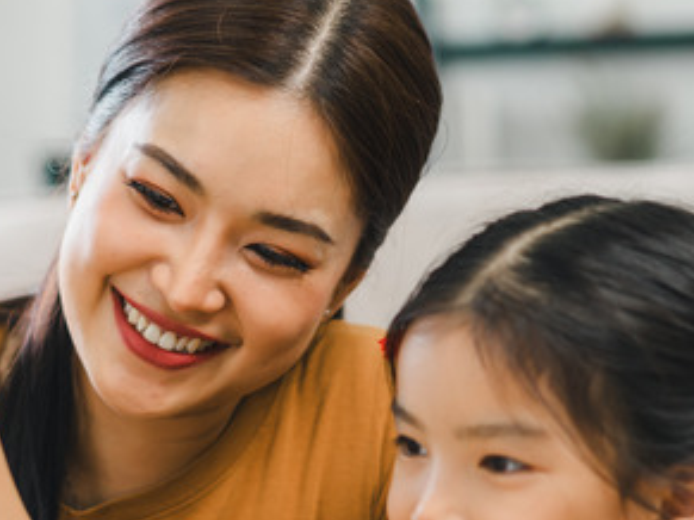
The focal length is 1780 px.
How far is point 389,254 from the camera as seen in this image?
1.83 meters

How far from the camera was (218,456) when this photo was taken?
4.54 ft

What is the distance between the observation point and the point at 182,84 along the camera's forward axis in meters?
1.22

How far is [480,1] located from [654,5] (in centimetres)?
44

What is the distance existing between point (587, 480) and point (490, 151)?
3693mm

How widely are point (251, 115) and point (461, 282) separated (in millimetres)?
178

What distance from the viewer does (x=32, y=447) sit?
4.35 feet

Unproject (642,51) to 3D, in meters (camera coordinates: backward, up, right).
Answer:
(-4.68, 0.53, 0.75)

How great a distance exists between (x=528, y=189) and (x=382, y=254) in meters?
0.16

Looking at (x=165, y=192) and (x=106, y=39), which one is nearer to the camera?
(x=165, y=192)

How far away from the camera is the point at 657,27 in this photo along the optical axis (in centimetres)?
468

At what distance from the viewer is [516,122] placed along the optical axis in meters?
4.76

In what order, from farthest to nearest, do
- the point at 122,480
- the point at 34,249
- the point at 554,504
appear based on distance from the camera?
the point at 34,249 > the point at 122,480 > the point at 554,504

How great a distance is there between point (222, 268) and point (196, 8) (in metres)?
0.20

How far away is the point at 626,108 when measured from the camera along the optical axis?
180 inches

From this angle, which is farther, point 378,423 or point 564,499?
point 378,423

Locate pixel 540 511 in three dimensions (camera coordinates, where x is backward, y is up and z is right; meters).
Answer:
(-1.07, -0.15, 0.11)

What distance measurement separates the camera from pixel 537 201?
1814 mm

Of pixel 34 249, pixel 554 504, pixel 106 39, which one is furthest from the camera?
pixel 106 39

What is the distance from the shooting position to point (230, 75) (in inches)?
47.5

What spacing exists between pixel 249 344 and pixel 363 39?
0.78 feet

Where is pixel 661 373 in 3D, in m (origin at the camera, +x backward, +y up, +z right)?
(-1.11, -0.07, 0.19)
